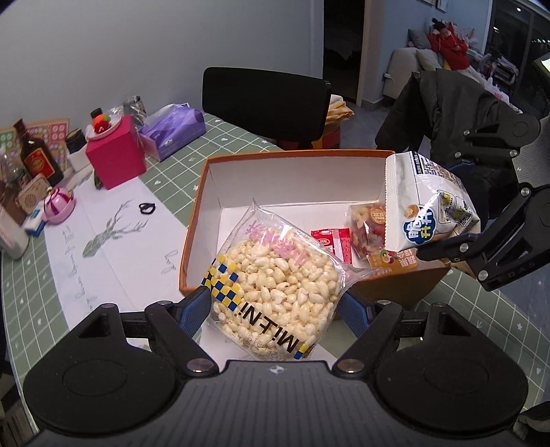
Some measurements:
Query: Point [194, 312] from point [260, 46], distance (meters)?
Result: 1.115m
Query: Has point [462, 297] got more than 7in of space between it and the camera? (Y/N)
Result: Y
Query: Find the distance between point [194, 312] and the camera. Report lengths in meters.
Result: 0.115m
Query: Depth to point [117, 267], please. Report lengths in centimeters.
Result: 38.2cm
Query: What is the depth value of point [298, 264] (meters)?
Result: 0.142m
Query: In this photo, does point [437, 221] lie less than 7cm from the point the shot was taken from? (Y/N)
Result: N
